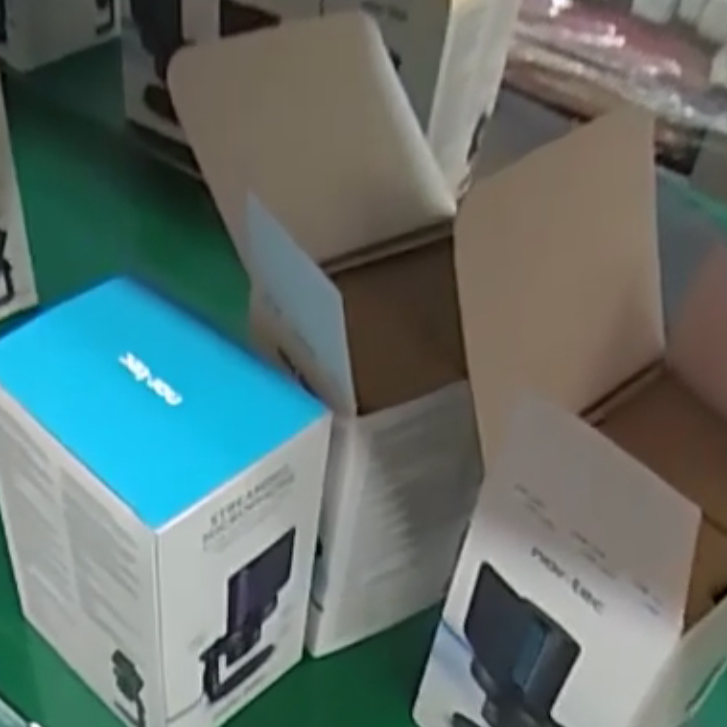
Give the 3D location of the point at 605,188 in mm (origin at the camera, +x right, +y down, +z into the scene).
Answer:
(100, -72, 459)

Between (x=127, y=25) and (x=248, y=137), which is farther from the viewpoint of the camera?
(x=127, y=25)

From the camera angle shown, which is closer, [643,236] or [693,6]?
[643,236]

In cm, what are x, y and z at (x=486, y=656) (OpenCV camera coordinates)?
(6.6, 15.8, 57.4)

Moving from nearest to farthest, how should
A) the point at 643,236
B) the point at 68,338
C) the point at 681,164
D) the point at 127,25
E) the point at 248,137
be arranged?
the point at 643,236
the point at 68,338
the point at 248,137
the point at 127,25
the point at 681,164

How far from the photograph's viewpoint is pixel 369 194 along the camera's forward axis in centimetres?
63.3

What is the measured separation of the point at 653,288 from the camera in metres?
0.506

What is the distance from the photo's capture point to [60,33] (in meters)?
1.165

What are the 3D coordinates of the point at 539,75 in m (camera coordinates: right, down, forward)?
(0.241, -0.395, 1.524)

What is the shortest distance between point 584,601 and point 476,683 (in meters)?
0.129

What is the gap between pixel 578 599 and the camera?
1.626ft

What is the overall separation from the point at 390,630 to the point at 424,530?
0.123 m

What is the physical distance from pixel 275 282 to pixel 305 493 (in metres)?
0.111

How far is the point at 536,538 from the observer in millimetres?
494

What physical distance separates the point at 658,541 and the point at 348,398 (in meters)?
0.170

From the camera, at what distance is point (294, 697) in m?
0.772

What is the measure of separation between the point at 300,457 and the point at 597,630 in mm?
162

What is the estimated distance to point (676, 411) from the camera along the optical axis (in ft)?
1.873

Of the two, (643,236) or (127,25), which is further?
(127,25)

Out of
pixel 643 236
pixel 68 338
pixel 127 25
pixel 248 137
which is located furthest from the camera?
pixel 127 25

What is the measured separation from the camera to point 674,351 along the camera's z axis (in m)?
0.608

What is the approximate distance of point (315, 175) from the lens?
2.048 feet

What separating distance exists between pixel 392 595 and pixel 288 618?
0.264 feet
